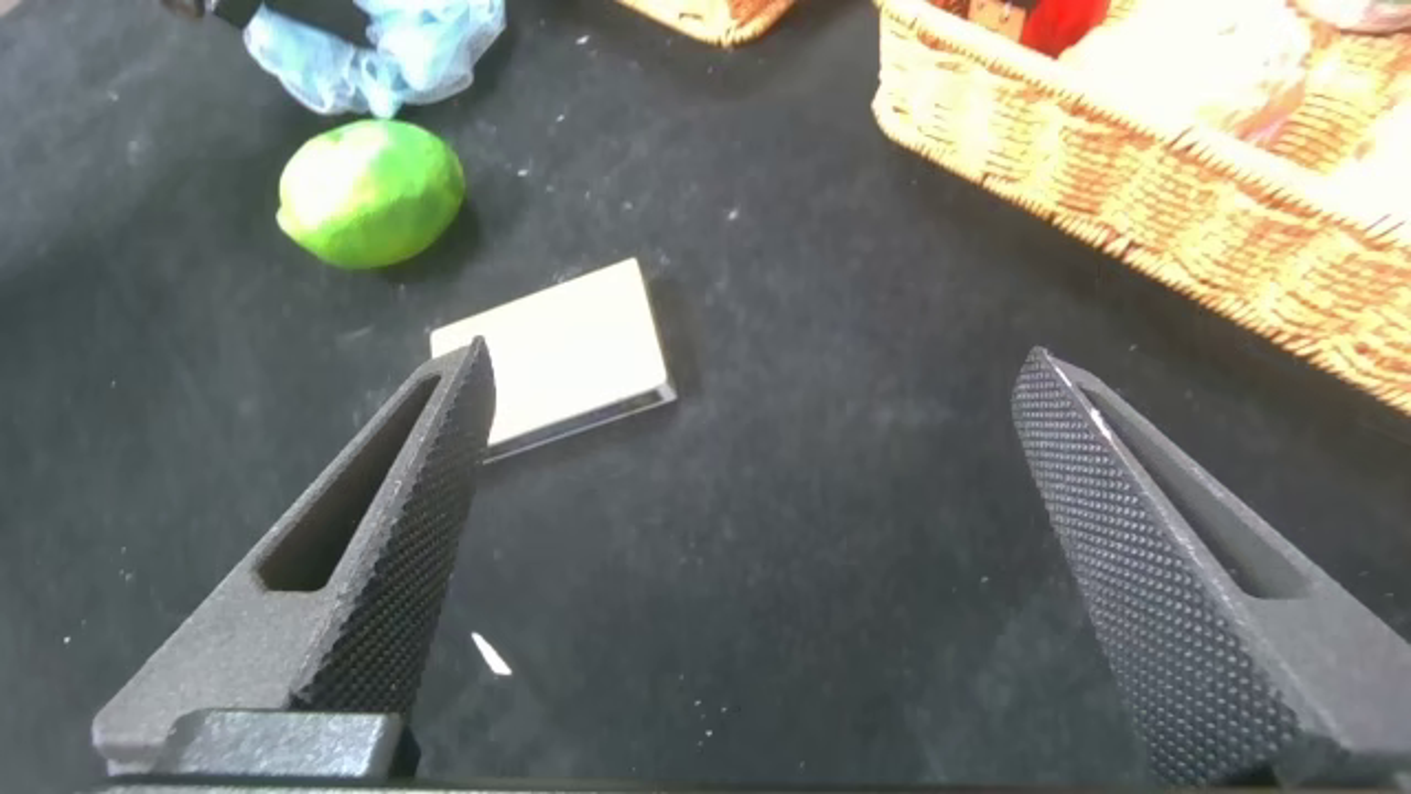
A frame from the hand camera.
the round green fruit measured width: 79 mm
